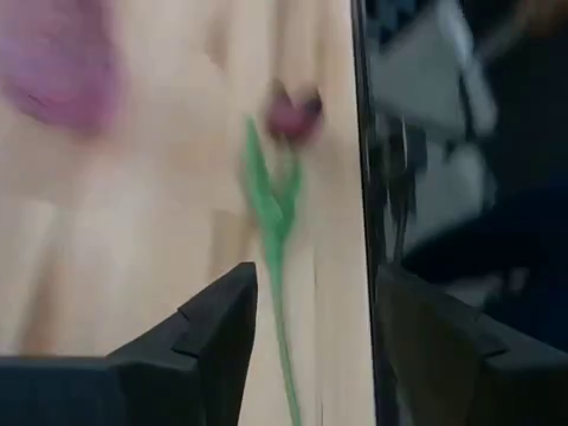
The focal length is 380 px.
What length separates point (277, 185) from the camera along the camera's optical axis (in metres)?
0.310

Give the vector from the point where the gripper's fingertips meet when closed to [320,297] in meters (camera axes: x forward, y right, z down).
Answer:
(0.186, 0.017, 0.046)

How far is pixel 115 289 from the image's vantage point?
0.749 feet

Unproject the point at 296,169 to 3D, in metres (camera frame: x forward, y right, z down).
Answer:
(0.325, 0.010, -0.036)

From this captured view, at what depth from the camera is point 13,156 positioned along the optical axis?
225mm

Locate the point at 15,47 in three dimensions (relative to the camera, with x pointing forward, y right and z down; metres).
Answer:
(0.240, -0.169, -0.104)

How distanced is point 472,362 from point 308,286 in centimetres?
23.5

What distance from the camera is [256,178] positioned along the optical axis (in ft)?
0.996

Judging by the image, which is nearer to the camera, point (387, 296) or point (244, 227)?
point (387, 296)

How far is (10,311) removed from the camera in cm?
20.0

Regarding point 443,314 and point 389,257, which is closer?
point 443,314

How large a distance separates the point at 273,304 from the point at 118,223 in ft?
0.388

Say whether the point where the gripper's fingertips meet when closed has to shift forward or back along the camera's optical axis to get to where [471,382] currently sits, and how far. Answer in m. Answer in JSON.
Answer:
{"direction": "back", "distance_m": 0.047}

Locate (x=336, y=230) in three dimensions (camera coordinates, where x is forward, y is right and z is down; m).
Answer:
(0.326, 0.045, 0.015)

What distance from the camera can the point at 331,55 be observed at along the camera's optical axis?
1.319 feet

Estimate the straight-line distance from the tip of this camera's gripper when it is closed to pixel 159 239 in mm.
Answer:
169

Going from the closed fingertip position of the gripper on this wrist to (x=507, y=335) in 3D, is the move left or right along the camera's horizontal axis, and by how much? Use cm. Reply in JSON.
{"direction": "right", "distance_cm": 2.8}

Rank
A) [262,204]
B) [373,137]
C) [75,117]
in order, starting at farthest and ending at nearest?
[373,137] > [262,204] > [75,117]

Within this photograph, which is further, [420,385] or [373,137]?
[373,137]

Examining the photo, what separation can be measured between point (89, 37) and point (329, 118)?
0.684 feet

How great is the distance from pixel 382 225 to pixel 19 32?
309 millimetres

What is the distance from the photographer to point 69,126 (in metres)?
0.246

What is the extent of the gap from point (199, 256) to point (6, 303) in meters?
0.109

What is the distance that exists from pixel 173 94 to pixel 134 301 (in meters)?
0.156

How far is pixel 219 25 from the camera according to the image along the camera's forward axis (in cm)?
33.8

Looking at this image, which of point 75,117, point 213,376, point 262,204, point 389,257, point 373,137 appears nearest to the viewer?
point 213,376

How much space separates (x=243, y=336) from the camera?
8.4 cm
